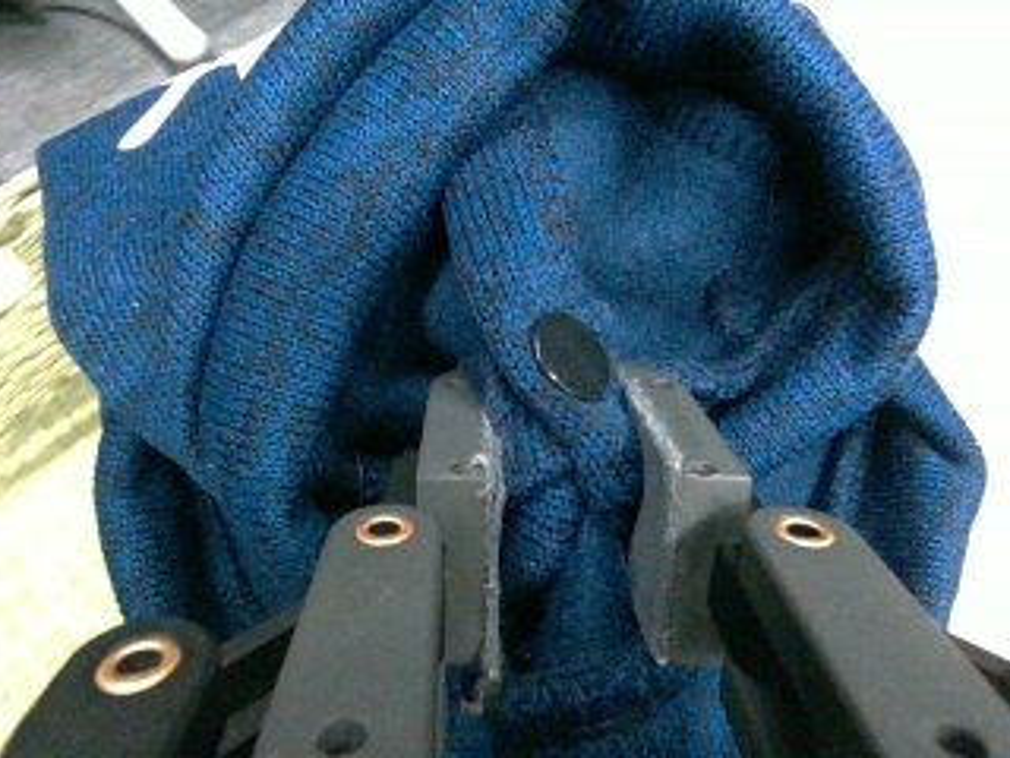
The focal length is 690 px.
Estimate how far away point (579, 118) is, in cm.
10.4
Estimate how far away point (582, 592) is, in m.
0.092
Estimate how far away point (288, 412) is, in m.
0.088
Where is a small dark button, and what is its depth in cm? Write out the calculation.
Pixel: (569, 352)
Edges: (537, 321), (604, 388)
Apparent size = sqrt((604 - 537)^2 + (388 - 321)^2) = 95 px
Physical size: about 1.3 cm
Distance from the camera = focal length * physical size / apparent size = 690 * 1.3 / 95 = 9.4 cm
